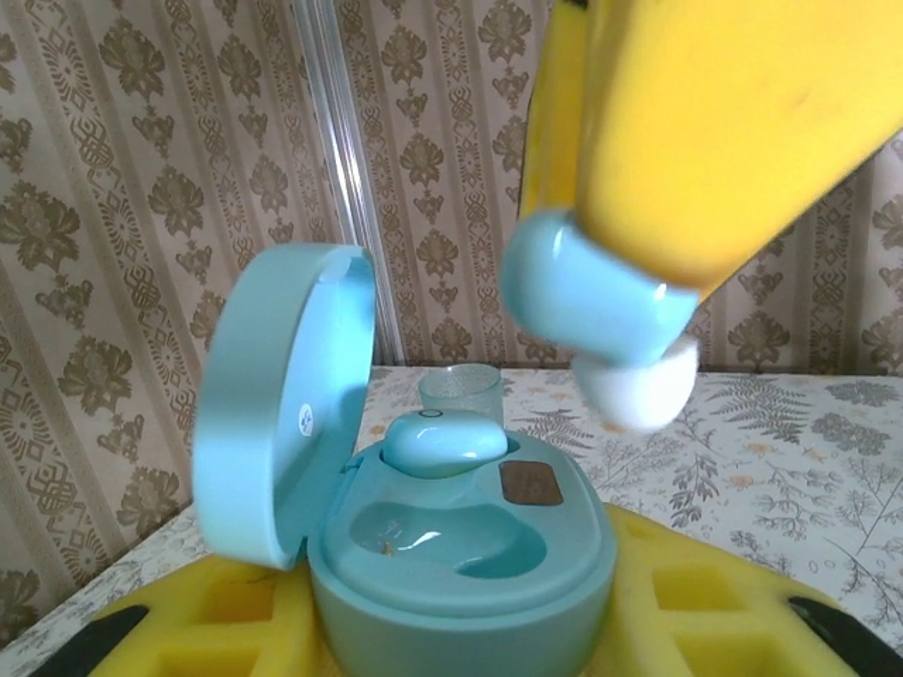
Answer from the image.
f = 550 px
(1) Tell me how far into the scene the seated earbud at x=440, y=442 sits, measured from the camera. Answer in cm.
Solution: 8.5 cm
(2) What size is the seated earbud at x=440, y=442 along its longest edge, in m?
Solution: 0.021 m
